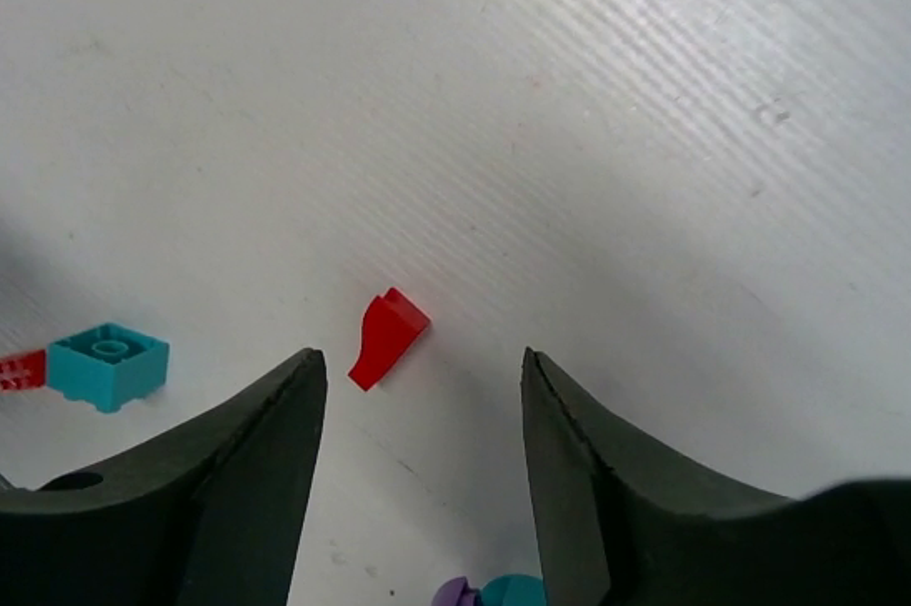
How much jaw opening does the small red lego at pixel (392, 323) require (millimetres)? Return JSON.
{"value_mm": 18}
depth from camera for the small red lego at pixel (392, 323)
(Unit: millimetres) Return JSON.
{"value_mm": 229}
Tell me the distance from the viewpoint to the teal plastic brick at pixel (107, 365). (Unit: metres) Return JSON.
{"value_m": 0.25}
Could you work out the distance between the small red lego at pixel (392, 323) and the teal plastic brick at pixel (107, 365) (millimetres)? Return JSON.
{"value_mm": 112}
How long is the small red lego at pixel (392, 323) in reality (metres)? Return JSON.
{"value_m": 0.03}
